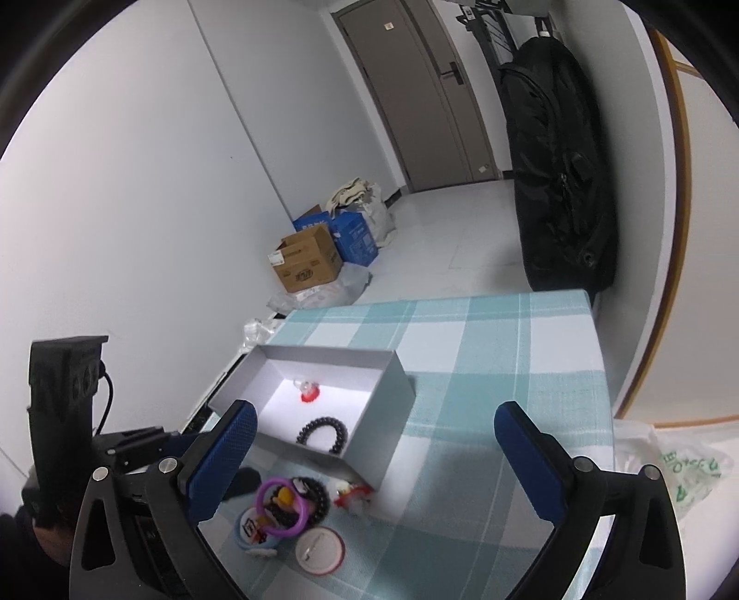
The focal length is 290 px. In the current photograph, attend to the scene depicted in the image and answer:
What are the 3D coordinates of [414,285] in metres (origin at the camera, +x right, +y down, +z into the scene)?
(0.163, -0.152, 1.220)

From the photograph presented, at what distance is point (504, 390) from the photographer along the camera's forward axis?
8.69 inches

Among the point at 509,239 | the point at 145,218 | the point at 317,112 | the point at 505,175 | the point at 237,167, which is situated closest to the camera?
the point at 145,218

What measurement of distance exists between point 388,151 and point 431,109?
56.6 centimetres

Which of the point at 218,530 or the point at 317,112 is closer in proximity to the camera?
the point at 218,530

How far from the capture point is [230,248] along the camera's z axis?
43.14 inches

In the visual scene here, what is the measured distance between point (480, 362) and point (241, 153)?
1.388 meters

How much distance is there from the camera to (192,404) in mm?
944

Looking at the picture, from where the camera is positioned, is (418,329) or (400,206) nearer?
(418,329)

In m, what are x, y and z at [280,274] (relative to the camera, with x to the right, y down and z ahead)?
(-0.443, -0.210, 1.237)

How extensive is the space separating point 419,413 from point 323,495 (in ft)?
0.358

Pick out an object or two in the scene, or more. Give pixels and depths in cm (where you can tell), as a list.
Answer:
- purple ring [281,505]
- black coil hair tie [323,431]
- white disc [320,549]: 16.0 cm
- red ornament [308,393]: 29.4 cm
- small red-and-white trinket [353,496]: 17.9 cm
- grey open box [383,443]: 20.0 cm

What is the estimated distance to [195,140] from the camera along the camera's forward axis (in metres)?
0.857

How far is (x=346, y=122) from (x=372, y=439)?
2.225m

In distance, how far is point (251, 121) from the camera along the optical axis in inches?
42.88

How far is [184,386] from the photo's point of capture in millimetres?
923

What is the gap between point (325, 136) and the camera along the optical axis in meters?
1.583

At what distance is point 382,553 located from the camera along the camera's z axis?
148 mm
